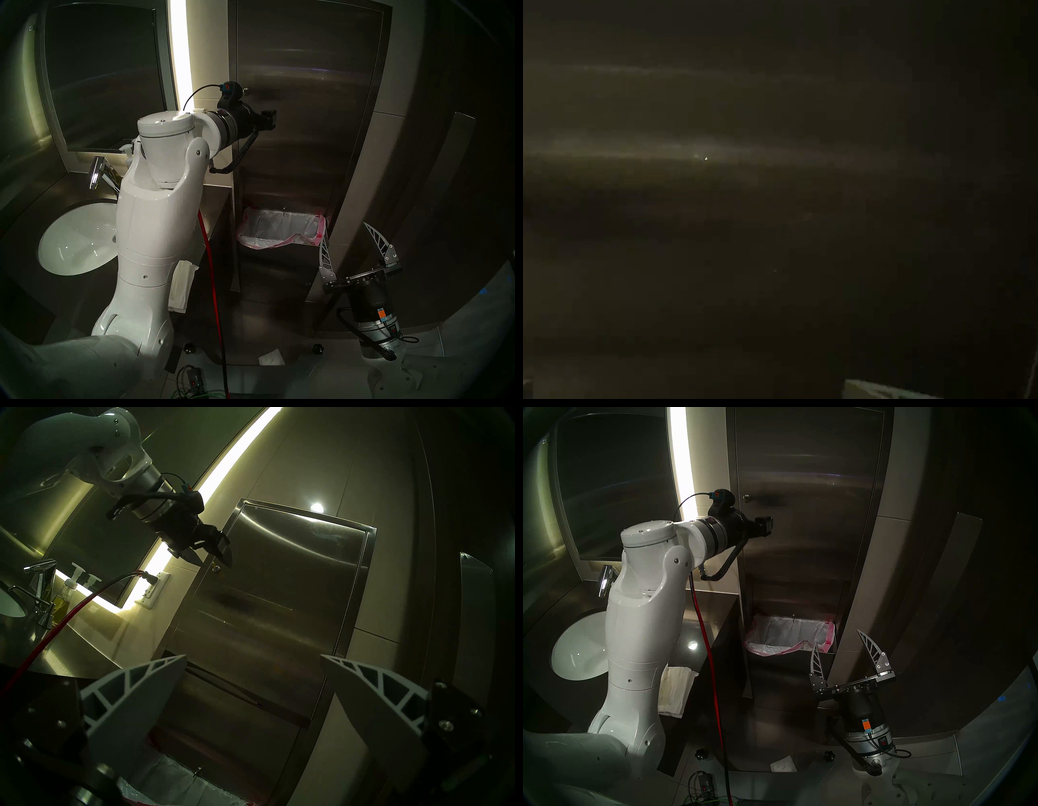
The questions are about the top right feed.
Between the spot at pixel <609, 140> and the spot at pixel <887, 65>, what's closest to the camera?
the spot at pixel <609, 140>
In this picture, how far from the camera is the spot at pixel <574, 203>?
178 mm
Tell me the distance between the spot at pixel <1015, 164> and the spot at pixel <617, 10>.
249 mm
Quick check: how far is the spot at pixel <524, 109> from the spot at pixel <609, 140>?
35 mm
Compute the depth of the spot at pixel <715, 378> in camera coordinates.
223 mm
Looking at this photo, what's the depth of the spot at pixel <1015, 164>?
306 mm
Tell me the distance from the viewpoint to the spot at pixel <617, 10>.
178 mm
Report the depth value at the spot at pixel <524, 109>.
165 mm
